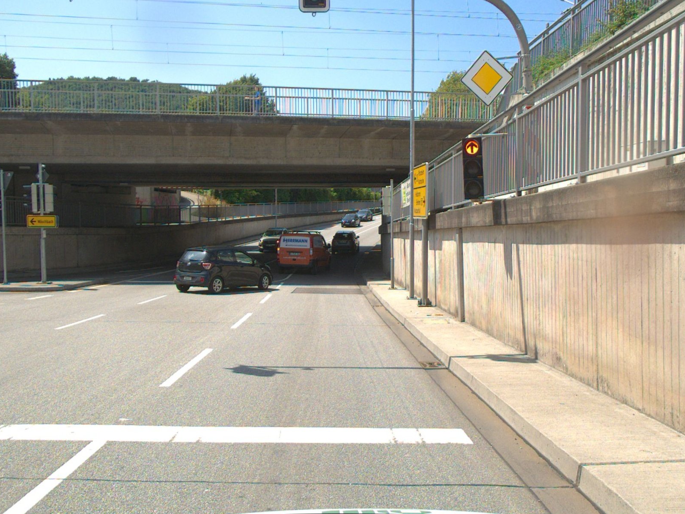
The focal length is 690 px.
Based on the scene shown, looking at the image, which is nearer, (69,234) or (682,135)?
(682,135)

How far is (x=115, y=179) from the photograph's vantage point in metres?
40.3

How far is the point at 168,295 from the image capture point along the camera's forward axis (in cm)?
2140

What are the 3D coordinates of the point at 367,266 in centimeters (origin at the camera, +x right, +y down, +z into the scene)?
(134, 47, 3776)

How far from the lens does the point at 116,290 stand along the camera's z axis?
916 inches

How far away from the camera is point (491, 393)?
23.6 feet

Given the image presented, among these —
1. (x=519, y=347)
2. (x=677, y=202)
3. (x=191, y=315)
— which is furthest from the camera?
(x=191, y=315)

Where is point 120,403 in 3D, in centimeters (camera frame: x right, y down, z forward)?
(-218, 137, 681)

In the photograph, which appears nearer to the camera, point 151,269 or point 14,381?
point 14,381

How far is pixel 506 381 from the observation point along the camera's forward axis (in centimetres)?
745

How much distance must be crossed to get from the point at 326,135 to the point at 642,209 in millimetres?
26095

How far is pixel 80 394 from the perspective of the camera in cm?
714

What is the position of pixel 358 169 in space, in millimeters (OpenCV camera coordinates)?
(840, -4333, 35997)

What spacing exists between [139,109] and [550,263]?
26100mm

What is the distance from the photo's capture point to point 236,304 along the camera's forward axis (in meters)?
18.8

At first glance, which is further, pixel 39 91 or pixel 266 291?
pixel 39 91

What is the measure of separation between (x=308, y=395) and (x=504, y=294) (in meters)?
4.45

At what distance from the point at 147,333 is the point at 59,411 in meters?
5.99

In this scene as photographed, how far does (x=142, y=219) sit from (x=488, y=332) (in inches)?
1349

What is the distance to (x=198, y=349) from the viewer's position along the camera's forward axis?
1062 cm

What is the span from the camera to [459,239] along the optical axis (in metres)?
13.5

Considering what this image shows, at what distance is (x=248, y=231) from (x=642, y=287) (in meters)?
62.2

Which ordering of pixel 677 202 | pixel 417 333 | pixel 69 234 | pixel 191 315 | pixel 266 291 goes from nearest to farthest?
pixel 677 202 → pixel 417 333 → pixel 191 315 → pixel 266 291 → pixel 69 234
